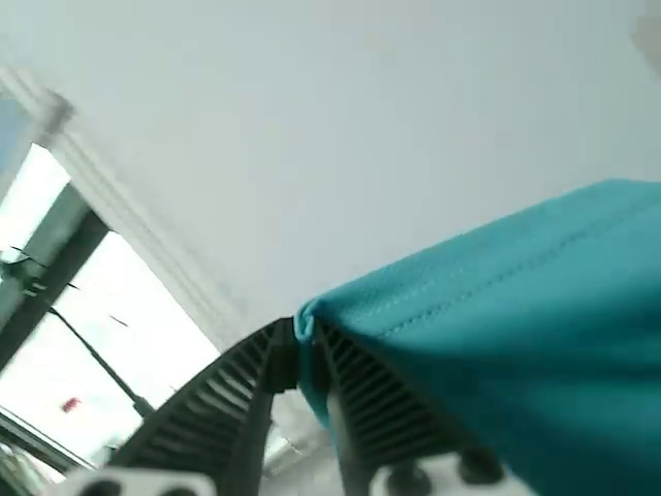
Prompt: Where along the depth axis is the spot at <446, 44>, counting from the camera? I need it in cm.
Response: 43.6

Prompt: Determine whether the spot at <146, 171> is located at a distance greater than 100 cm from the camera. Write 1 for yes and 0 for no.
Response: 0

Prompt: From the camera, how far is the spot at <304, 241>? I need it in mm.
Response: 556

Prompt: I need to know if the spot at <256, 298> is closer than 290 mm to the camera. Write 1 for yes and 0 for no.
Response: 0

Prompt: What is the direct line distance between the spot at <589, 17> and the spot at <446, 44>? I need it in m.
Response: 0.117

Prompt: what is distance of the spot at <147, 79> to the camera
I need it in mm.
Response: 567

